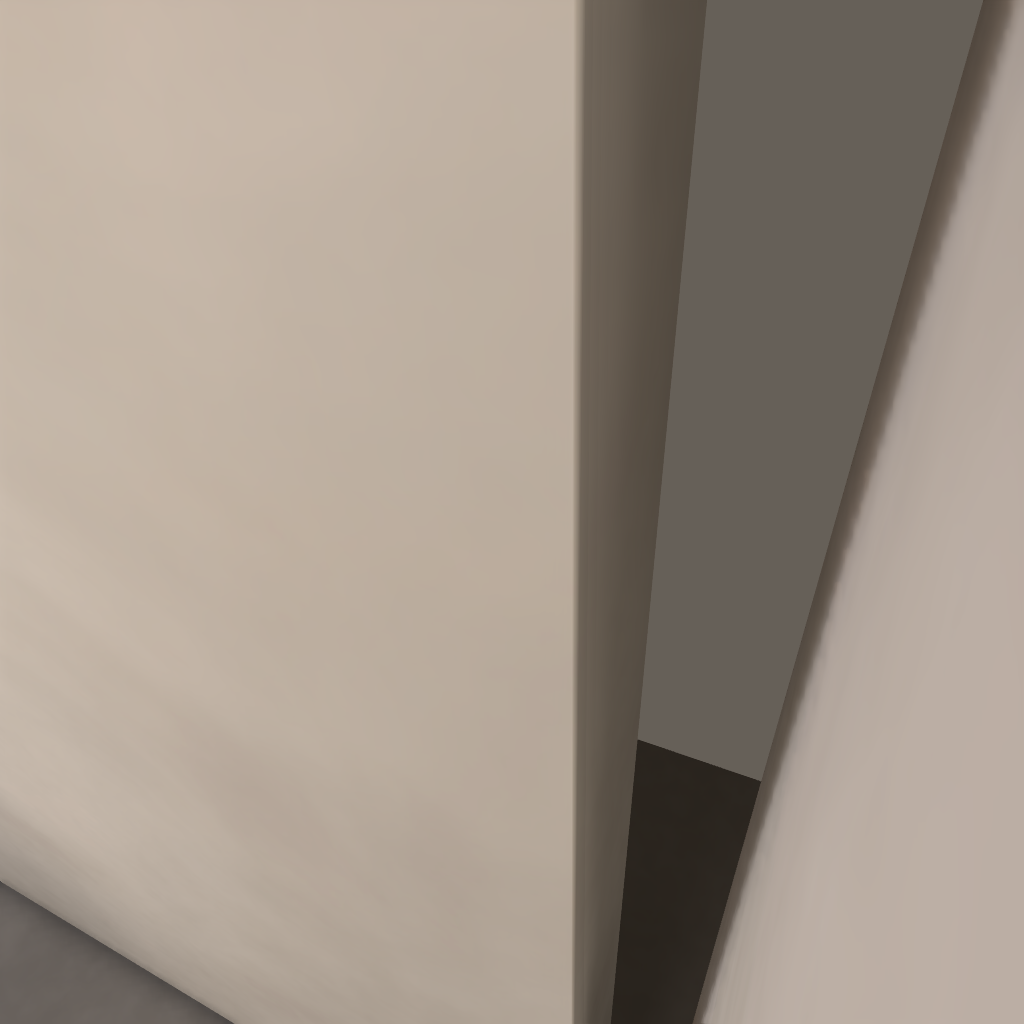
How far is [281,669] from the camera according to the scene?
1.255 feet

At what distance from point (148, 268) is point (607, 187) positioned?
16.2 cm

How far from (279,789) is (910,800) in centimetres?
48.3

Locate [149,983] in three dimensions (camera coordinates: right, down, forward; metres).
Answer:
(-0.618, 0.803, 1.239)

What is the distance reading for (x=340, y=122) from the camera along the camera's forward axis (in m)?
0.189

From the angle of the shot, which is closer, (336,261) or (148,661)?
(336,261)

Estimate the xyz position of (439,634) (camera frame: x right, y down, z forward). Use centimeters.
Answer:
(-3.0, 5.1, 30.3)

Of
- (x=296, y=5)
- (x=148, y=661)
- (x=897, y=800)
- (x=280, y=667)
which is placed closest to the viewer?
(x=897, y=800)

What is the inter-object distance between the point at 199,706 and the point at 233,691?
2.08 inches

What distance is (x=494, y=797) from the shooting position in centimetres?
36.6

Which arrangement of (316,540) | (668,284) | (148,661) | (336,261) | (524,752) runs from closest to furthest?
(336,261) < (668,284) < (316,540) < (524,752) < (148,661)

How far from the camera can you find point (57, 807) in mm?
803

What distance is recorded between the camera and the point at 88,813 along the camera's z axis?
0.758m

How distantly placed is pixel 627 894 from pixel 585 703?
1.193 m

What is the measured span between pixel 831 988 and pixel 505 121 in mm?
176

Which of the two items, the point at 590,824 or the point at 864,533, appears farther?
the point at 590,824

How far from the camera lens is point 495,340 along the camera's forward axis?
0.681 feet

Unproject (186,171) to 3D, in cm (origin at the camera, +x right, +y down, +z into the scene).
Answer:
(-9.8, -10.2, 21.9)

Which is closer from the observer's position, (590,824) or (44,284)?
(44,284)

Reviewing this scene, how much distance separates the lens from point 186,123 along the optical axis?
0.209 m

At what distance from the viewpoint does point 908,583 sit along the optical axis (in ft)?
0.338

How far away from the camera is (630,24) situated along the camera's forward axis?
0.179 metres

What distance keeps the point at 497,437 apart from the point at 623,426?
0.056 m
